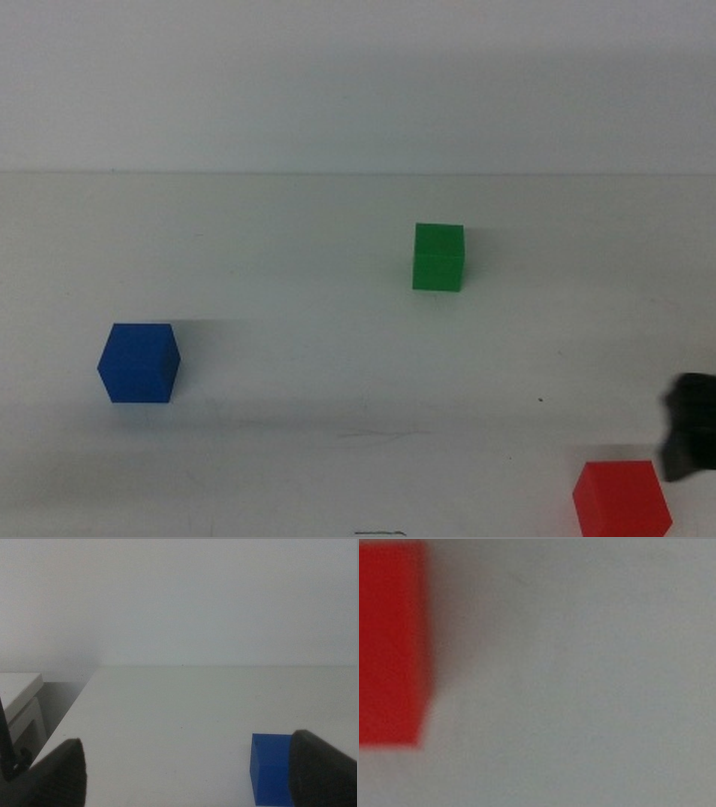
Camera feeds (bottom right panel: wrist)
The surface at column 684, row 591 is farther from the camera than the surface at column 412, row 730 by 5 cm.
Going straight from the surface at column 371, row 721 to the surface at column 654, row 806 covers 10 cm.
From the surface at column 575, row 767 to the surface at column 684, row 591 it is 6 cm.
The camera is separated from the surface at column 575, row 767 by 24 cm.
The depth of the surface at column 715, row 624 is 24 cm.
